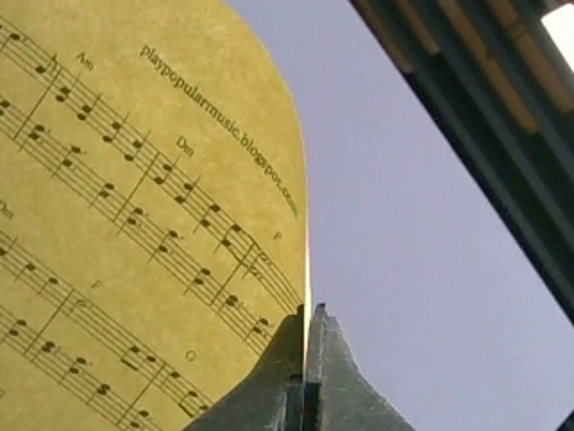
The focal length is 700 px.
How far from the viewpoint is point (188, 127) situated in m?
0.173

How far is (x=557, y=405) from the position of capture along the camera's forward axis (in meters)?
0.801

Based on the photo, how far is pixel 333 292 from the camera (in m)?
0.722

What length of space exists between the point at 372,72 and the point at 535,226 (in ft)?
5.918

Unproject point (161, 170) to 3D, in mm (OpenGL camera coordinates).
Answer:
(-30, 11, -174)

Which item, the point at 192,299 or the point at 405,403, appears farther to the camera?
the point at 405,403

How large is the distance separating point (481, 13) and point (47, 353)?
1.918 m

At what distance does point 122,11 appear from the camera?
167 millimetres

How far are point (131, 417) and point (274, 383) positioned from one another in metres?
0.091

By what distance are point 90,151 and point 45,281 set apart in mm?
34

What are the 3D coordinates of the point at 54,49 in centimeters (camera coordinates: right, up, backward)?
(-5.3, 3.8, -16.7)

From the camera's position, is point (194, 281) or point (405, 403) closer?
point (194, 281)

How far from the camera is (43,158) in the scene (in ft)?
0.560

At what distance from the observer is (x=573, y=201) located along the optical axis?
217.8cm

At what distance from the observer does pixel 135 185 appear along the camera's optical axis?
0.571ft

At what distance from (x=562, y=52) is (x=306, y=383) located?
5.770ft

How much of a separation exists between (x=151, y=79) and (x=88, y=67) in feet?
0.047

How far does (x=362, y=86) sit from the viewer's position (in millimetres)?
746

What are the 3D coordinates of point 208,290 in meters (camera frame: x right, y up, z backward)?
(-0.020, -0.019, -0.180)

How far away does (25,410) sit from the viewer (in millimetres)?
177
